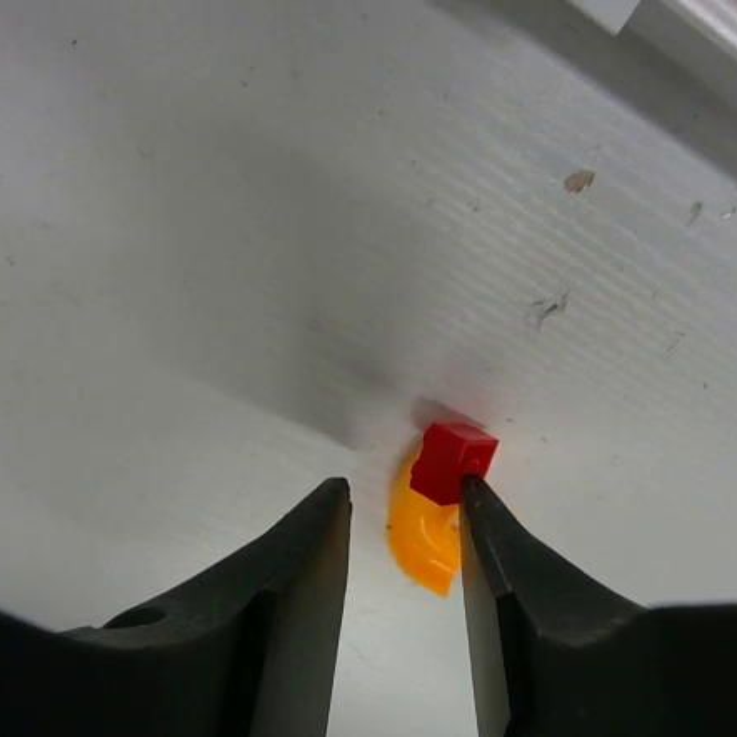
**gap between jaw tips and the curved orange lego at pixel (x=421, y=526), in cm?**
1.9cm

